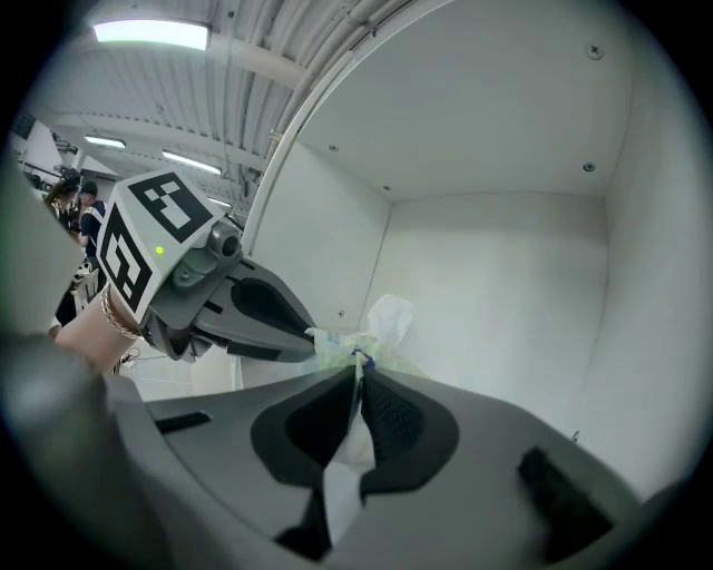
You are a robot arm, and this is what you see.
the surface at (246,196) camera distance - 3683mm
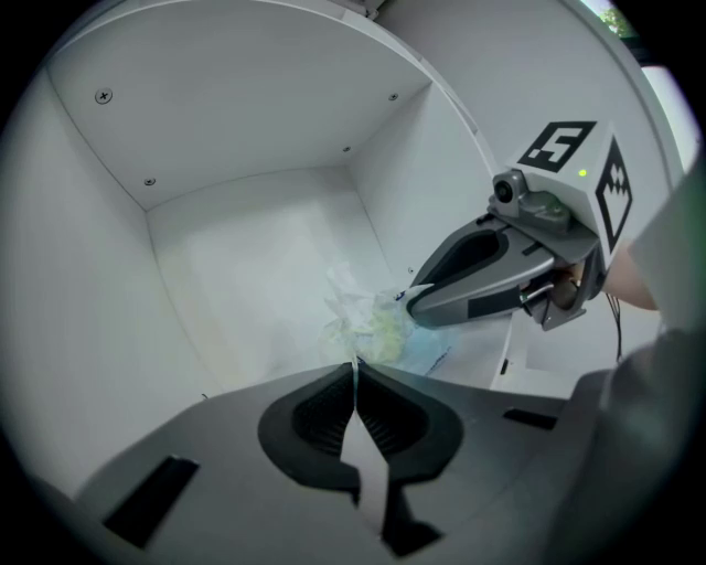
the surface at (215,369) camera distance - 186mm
